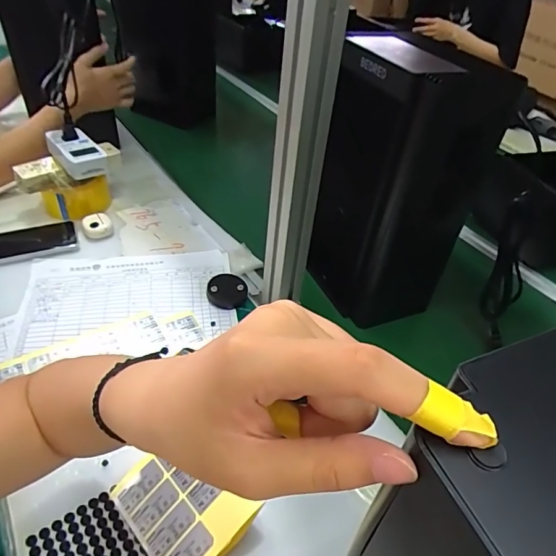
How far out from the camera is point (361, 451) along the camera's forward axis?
145 millimetres

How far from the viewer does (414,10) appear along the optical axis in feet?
5.848

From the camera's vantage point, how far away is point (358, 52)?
514 millimetres

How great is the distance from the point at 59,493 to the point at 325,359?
0.438 m

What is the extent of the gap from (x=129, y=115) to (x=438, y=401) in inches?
50.74

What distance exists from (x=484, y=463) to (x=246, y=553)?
1.212ft

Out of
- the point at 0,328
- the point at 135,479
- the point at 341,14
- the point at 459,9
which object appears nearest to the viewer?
the point at 341,14

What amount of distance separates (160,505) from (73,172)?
0.532 metres

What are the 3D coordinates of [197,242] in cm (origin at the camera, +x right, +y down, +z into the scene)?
(-13.4, -5.9, 75.1)

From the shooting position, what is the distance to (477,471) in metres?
0.133

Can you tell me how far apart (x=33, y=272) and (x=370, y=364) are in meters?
0.676

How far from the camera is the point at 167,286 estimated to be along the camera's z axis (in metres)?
0.676

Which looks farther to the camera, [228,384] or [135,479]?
[135,479]

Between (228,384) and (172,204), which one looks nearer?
(228,384)

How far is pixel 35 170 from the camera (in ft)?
2.471

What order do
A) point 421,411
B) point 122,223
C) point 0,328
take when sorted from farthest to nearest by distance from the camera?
point 122,223 > point 0,328 > point 421,411

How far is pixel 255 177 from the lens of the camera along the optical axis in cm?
135.7

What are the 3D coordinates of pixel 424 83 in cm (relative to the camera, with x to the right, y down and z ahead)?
(14.7, -19.6, 45.2)

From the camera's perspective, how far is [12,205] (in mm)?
777

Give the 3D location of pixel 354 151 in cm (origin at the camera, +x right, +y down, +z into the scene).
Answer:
(9.4, -15.5, 55.1)

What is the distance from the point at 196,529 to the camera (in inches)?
16.20

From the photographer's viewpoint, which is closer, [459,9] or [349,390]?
[349,390]

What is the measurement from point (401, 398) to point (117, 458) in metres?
0.431
